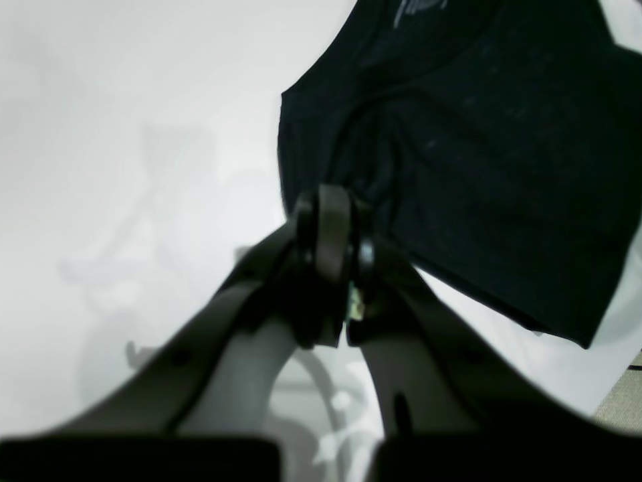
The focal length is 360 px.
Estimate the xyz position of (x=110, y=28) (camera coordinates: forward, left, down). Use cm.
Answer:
(22.4, 12.9, -13.0)

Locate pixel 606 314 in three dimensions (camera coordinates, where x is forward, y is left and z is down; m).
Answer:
(0.269, -0.215, 0.055)

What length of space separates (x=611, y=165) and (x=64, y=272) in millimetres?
384

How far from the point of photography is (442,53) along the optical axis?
25.3cm

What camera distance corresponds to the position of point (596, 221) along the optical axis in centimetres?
26.3

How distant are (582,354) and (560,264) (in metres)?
0.074

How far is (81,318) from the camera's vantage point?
0.233 m

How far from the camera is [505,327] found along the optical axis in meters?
0.265

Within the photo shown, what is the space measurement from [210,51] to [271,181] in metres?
0.090

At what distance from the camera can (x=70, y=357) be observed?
0.769 ft

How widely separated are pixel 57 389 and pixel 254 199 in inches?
7.01

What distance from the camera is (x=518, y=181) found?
25.8cm

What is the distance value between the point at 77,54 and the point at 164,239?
0.124 meters

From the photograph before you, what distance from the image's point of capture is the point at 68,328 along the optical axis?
0.765 feet

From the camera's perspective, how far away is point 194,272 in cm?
23.7

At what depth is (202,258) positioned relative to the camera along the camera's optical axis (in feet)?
0.778

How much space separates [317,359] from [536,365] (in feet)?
0.537

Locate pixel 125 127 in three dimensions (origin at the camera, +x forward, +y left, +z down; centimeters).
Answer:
(22.8, 12.2, -7.1)
